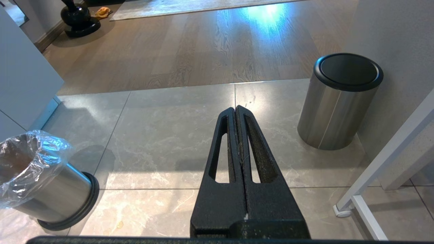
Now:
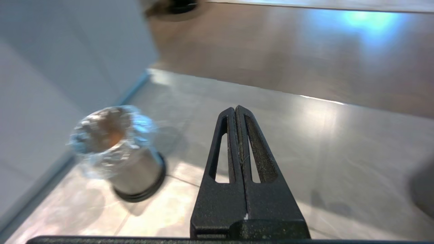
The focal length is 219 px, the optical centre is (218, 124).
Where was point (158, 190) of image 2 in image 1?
[93, 206]
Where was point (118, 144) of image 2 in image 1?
[26, 169]
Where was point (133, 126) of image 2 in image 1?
[39, 148]
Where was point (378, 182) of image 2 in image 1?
[279, 135]
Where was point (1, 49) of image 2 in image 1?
out of view
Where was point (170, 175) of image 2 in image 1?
[102, 189]
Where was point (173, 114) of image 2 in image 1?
[94, 132]
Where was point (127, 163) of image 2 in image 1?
[41, 184]
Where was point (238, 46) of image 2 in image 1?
[147, 55]
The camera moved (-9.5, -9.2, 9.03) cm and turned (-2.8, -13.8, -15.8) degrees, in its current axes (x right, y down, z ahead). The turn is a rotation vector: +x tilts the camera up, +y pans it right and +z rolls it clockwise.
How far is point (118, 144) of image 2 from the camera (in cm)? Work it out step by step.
Match in image 1: (26, 169)
Lens distortion: small
Corrected for the turn = (26, 169) rotated by (2.8, 13.8, 15.8) degrees = (102, 113)
Parallax in y = 113 - 144 = -31 px
Pixels from centre = 113 - 124 = -11 px
Depth = (focal length * move down - pixels from centre * move ahead) / parallax = (219 * (-9.2) - (-11) * 9.03) / (-31) = (-2014.8 - (-99.33)) / (-31) = -1915.47 / (-31) = 61.8 cm
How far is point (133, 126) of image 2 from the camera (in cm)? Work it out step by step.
Match in image 1: (39, 148)
Lens distortion: small
Corrected for the turn = (39, 148) rotated by (2.8, 13.8, 15.8) degrees = (115, 99)
Parallax in y = 99 - 126 = -27 px
Pixels from centre = 99 - 124 = -25 px
Depth = (focal length * move down - pixels from centre * move ahead) / parallax = (219 * (-9.2) - (-25) * 9.03) / (-27) = (-2014.8 - (-225.75)) / (-27) = -1789.05 / (-27) = 66.3 cm
